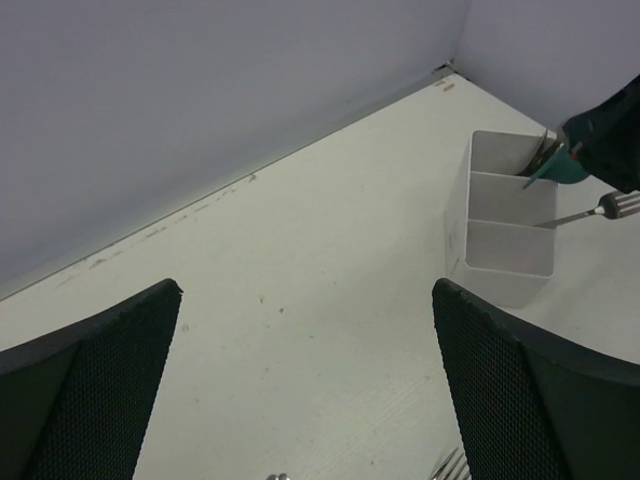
> How much further away from here is the spot at pixel <464, 44> than the spot at pixel <451, 428>? Roughly is fine.
about 382 mm
> Find the distance between the spot at pixel <93, 136> and the camera. Roughly is fine.
about 470 mm
> distance from camera to the spot at pixel <559, 360>? Roughly is fine.
about 76 mm
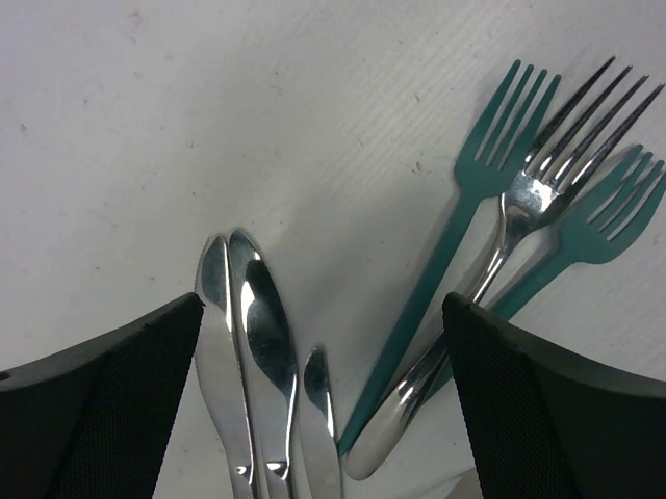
> How much further away from here is the spot at pixel <273, 389> than the spot at pixel <410, 86>? Roughly is fine.
about 25 mm
> Find the distance between the spot at pixel <42, 35> and the camera. Roughly is fine.
about 175 mm
> distance from camera to the spot at pixel <135, 82>? Roughly is fine.
about 173 mm
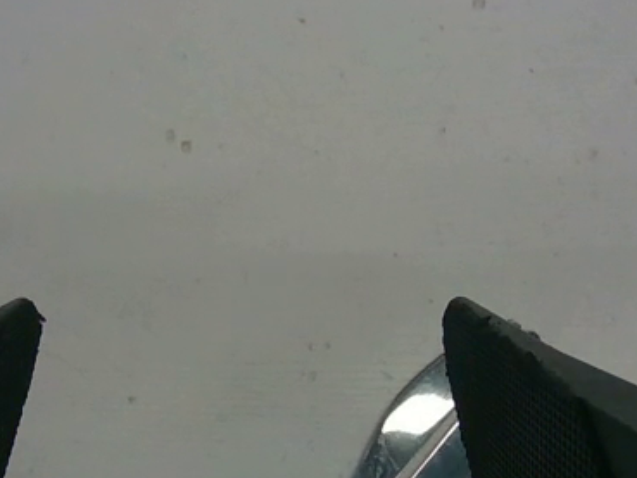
> Find the distance between the spot at pixel <102, 390> and the camera. Roughly is fine.
about 312 mm
> distance from camera to the spot at pixel <185, 111>? Roughly is fine.
about 361 mm
